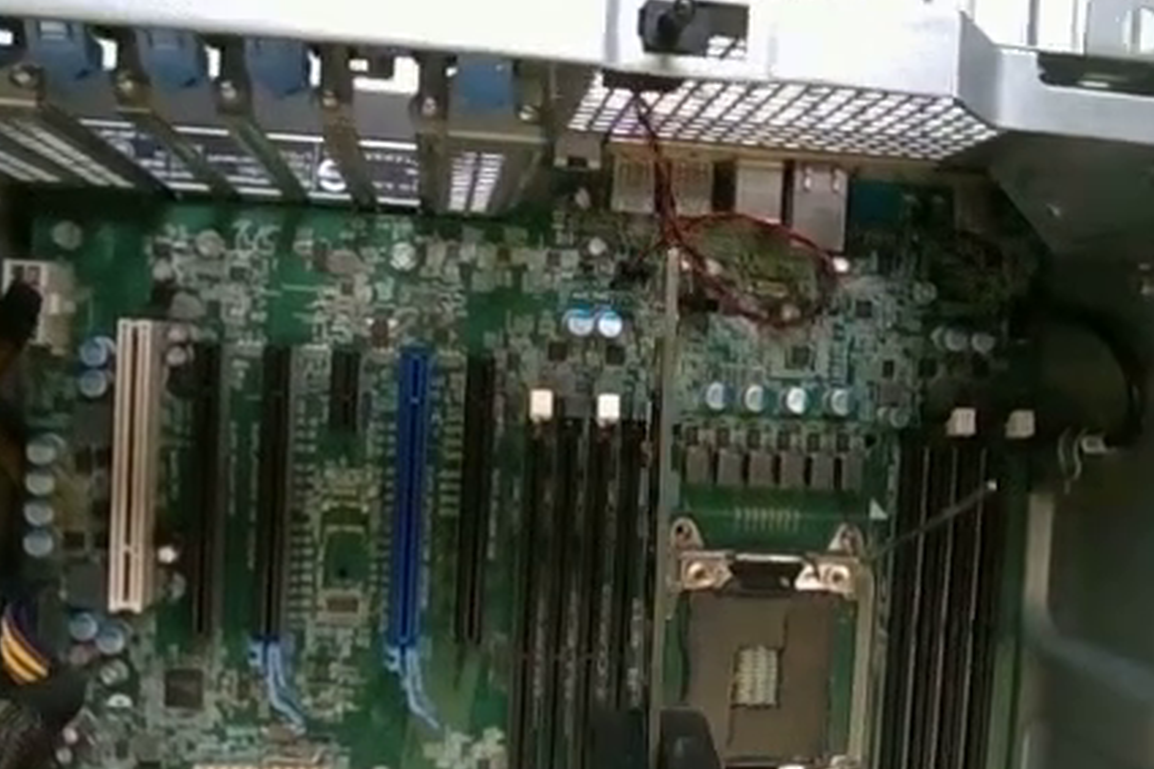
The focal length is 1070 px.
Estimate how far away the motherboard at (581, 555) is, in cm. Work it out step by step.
Real size ~ 27.7 cm
Edge pixels: (23, 573), (889, 546)
Size in the image = sqrt((889 - 23)**2 + (573 - 546)**2) = 866 px
Depth = focal length * real size / size in the image = 1070 * 27.7 / 866 = 34.2 cm
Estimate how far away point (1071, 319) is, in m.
0.340
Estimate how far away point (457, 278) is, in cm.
33.8
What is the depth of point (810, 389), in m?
0.353
